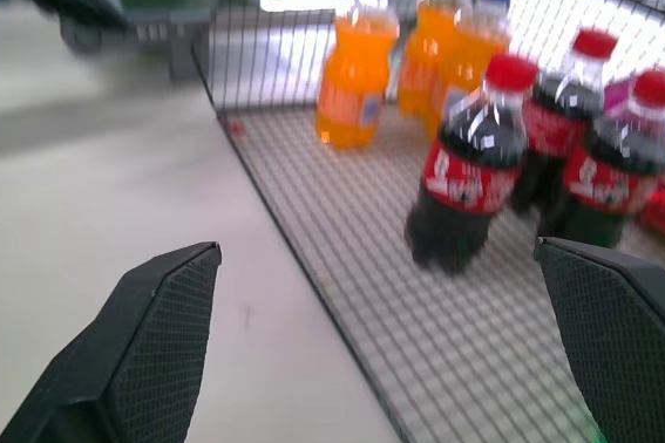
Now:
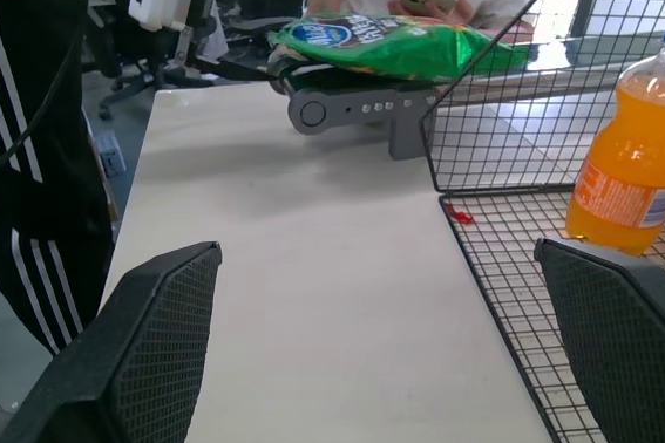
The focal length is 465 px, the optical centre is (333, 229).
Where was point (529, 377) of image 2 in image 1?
[287, 234]
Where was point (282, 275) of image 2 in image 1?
[77, 185]
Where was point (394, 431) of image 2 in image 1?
hidden
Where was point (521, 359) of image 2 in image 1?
[282, 223]
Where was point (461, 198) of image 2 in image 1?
[236, 115]
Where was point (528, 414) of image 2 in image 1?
[286, 256]
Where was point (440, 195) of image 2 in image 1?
[217, 113]
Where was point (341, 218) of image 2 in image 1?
[129, 135]
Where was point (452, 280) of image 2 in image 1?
[229, 176]
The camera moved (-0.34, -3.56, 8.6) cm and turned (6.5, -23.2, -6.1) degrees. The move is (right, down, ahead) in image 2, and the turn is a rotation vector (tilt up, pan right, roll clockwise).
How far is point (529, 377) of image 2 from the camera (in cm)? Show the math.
In image 1: (287, 234)
Lens distortion: small
Corrected for the turn = (287, 234) rotated by (-6.5, 23.2, 6.1) degrees = (477, 294)
Shift in y = 294 - 377 = -83 px
Pixels from centre = 294 - 229 = 65 px
Depth = (focal length · move down - pixels from centre · move ahead) / shift = (465 · (-3.56) - 65 · 8.6) / (-83) = (-1655.4 - 559) / (-83) = -2214.4 / (-83) = 26.7 cm
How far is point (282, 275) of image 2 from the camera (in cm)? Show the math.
In image 1: (77, 185)
Lens distortion: small
Corrected for the turn = (77, 185) rotated by (-6.5, 23.2, 6.1) degrees = (290, 226)
Shift in y = 226 - 275 = -49 px
Pixels from centre = 226 - 229 = -3 px
Depth = (focal length · move down - pixels from centre · move ahead) / shift = (465 · (-3.56) - (-3) · 8.6) / (-49) = (-1655.4 - (-25.8)) / (-49) = -1629.6 / (-49) = 33.3 cm
